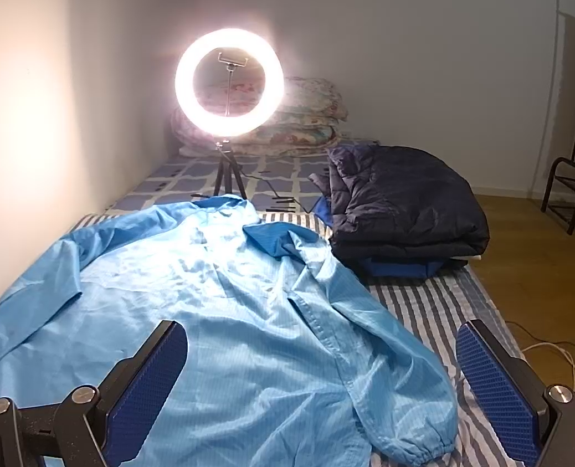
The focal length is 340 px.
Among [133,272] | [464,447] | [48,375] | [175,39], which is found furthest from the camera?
[175,39]

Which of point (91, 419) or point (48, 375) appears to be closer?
point (91, 419)

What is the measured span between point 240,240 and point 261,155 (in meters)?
0.80

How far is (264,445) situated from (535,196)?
2510mm

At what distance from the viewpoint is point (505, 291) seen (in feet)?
3.69

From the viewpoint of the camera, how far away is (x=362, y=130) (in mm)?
1890

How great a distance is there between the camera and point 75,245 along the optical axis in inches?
27.24

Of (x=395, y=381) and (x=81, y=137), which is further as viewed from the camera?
(x=81, y=137)

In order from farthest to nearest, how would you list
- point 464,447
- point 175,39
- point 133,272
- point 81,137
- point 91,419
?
point 175,39
point 81,137
point 133,272
point 464,447
point 91,419

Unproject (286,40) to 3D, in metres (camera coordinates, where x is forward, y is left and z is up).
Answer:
(1.681, 0.024, 1.077)

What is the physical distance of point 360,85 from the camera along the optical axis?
1.77m

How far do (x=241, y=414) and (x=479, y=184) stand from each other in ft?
7.09

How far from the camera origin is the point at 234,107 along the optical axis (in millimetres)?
815

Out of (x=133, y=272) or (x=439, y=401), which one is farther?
(x=133, y=272)

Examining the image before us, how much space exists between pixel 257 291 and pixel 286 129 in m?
0.99

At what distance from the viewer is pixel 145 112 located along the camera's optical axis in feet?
4.03

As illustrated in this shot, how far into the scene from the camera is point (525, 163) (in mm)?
1889

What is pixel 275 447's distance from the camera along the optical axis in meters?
0.33

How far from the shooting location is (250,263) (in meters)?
0.69

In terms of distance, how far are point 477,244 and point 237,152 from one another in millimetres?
1149

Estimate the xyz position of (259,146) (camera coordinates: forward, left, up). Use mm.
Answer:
(1461, 127, 381)

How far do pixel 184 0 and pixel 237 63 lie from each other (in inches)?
41.83

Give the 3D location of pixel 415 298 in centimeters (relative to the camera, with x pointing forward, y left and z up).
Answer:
(57.7, -23.1, -12.0)
